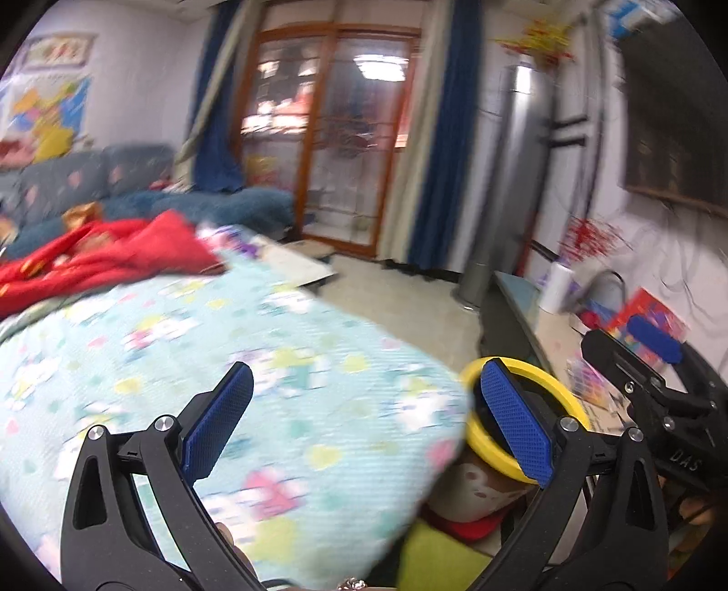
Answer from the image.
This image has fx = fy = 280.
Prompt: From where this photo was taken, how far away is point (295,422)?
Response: 247 mm.

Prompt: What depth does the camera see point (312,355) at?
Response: 347 mm.

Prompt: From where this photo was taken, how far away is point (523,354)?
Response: 821 mm.

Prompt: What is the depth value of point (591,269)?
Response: 949 mm.

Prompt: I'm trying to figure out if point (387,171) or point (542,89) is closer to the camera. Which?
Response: Point (542,89).

